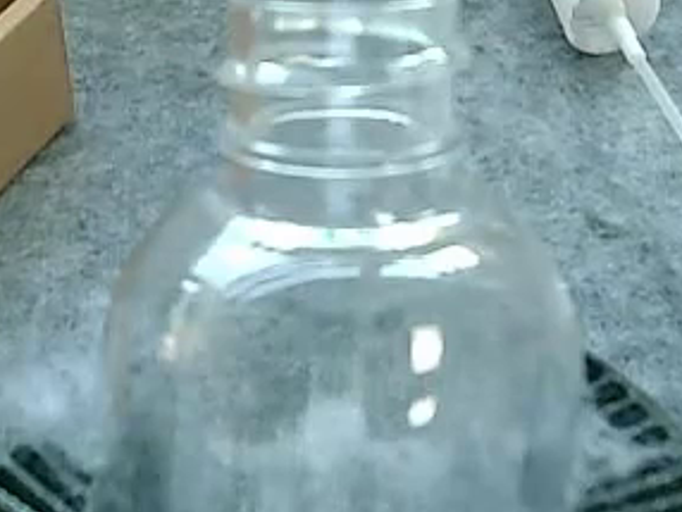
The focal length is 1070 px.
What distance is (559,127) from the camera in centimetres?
26.5

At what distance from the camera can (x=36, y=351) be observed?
221 millimetres

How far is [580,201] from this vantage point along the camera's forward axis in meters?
0.25

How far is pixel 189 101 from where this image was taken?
267 mm

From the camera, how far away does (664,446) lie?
0.11 metres

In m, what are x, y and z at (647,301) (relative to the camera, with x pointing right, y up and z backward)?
(0.063, -0.009, -0.235)

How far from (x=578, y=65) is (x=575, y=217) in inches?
1.98

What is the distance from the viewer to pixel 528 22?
0.941ft

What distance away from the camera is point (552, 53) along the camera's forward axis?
0.920 ft

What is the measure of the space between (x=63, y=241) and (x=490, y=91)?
0.365 feet

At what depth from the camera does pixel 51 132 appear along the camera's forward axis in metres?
0.25

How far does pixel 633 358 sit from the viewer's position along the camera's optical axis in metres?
0.23

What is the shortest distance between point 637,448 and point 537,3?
0.20m

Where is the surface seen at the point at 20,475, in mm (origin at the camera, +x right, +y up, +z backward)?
(-32, -22, -107)

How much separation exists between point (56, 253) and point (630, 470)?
6.23 inches

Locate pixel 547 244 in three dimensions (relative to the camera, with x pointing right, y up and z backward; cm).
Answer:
(4.5, 0.3, -24.3)

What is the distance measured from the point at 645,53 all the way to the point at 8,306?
0.16 metres

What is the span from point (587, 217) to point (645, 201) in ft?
0.05
